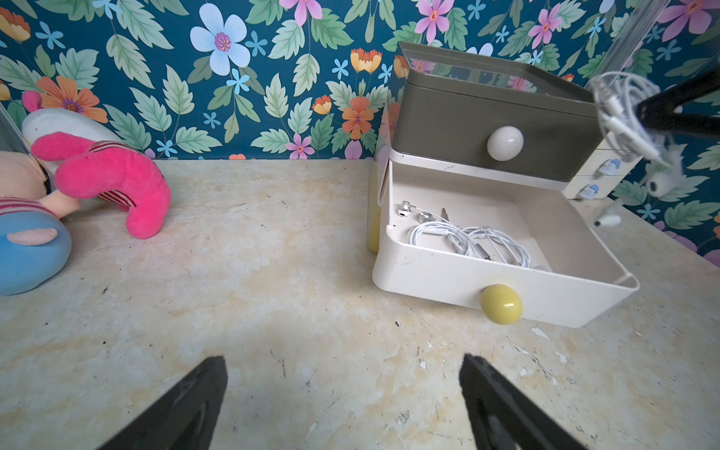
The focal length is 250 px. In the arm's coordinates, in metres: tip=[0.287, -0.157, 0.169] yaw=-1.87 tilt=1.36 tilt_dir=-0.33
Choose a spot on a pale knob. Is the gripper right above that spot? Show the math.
Pale knob: at (505, 143)
Going straight down, the gripper lands: below the picture
Offset right in the picture ≈ 0.140 m
Offset up in the picture ≈ 0.178 m
Picture right, in the arm's axes = (cos(yaw), sin(yaw)) = (cos(-1.87), sin(-1.87)) = (-0.295, -0.956)
Picture up, in the arm's axes = (-sin(yaw), cos(yaw)) = (0.956, -0.295)
Move = offset right × picture right + offset up × picture up = 0.140 × (-0.295, -0.956) + 0.178 × (0.956, -0.295) = (0.129, -0.186) m
New position = tip + move = (0.287, -0.157) + (0.129, -0.186) = (0.416, -0.343) m
Length of the move = √(0.129² + (-0.186)²) = 0.226 m
Lined up (within 0.02 m)? 0.226 ≥ 0.02, so no
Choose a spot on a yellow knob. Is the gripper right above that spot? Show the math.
Yellow knob: at (500, 304)
Going straight down, the gripper lands: below the picture
Offset right in the picture ≈ 0.124 m
Offset up in the picture ≈ 0.071 m
Picture right, in the arm's axes = (cos(yaw), sin(yaw)) = (cos(-1.87), sin(-1.87)) = (-0.295, -0.956)
Picture up, in the arm's axes = (-sin(yaw), cos(yaw)) = (0.956, -0.295)
Move = offset right × picture right + offset up × picture up = 0.124 × (-0.295, -0.956) + 0.071 × (0.956, -0.295) = (0.031, -0.139) m
New position = tip + move = (0.287, -0.157) + (0.031, -0.139) = (0.318, -0.296) m
Length of the move = √(0.031² + (-0.139)²) = 0.142 m
Lined up (within 0.02 m)? 0.142 ≥ 0.02, so no
